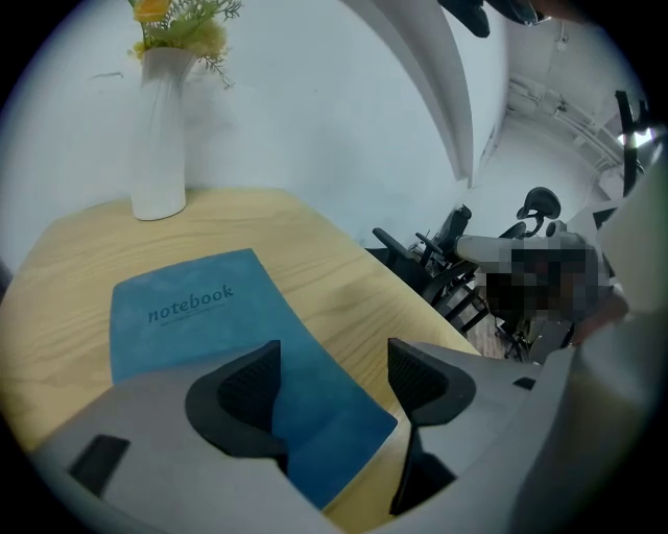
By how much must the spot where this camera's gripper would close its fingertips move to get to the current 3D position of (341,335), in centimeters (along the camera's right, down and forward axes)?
(-0.1, 1.5, 3.4)

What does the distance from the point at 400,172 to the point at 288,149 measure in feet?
2.132

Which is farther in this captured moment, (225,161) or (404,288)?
(225,161)

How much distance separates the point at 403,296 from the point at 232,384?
22.9 centimetres

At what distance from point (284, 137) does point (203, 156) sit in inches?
7.95

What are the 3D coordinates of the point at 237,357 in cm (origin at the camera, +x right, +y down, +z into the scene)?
(-4.9, 4.6, 6.5)

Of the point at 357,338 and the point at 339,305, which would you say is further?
the point at 339,305

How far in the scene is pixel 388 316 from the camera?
18.4cm

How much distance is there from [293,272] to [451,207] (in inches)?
107.71

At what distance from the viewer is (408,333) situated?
0.172 meters

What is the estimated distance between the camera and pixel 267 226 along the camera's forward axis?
24.4 centimetres

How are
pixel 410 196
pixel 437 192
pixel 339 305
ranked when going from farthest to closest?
pixel 437 192, pixel 410 196, pixel 339 305

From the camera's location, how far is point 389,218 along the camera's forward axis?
0.996 metres

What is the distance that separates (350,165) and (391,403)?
2.111 feet

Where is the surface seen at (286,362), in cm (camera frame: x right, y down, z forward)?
(-3.7, 7.5, 10.6)

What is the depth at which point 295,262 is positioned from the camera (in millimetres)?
204

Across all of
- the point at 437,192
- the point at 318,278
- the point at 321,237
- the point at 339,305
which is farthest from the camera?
the point at 437,192

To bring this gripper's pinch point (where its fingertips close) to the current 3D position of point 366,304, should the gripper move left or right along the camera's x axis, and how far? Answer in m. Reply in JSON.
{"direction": "right", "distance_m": 0.032}

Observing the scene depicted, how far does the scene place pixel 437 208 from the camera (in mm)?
1580

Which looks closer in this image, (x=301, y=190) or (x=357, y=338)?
(x=357, y=338)

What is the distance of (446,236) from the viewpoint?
242.5cm

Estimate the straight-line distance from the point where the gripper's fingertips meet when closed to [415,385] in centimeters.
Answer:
6.2

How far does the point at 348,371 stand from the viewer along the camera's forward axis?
0.384 feet

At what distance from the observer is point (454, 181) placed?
1.514 m

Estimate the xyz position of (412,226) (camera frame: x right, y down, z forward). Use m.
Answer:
(0.751, -0.367, 1.401)

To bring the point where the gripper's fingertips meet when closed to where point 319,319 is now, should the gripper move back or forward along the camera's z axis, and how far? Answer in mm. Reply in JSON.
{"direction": "forward", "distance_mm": 40}

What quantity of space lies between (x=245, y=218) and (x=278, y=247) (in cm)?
9.6
